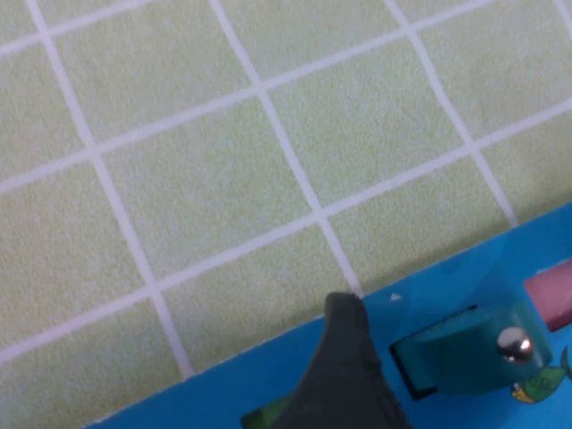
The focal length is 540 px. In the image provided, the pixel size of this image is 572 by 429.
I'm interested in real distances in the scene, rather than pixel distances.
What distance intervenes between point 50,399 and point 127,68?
10.0cm

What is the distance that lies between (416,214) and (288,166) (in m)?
0.041

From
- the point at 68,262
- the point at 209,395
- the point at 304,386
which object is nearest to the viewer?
the point at 304,386

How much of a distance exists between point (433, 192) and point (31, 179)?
0.391 ft

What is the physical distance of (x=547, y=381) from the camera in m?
0.136

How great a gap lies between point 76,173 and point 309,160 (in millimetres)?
70

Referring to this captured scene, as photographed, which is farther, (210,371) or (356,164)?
(356,164)

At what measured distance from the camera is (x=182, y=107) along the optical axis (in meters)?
0.171

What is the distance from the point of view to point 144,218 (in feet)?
0.527

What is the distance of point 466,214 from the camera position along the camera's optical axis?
0.529ft

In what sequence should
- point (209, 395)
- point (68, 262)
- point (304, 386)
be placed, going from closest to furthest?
point (304, 386), point (209, 395), point (68, 262)

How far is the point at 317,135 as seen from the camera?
0.170 meters

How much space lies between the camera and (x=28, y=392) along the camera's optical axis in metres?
0.145

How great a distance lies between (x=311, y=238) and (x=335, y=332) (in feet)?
0.233

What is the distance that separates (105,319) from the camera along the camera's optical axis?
0.152m

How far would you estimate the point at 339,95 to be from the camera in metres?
0.175

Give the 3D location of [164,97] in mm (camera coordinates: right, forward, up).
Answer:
(-39, 172, 38)

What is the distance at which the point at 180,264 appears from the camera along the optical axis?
0.158m

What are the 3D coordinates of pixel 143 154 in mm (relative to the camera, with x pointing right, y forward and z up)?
(-44, 166, 20)

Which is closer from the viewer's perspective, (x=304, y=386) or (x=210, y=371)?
(x=304, y=386)

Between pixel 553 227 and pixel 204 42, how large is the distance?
119 mm

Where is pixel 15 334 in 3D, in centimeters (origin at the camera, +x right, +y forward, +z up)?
(-7.4, 15.0, -3.1)
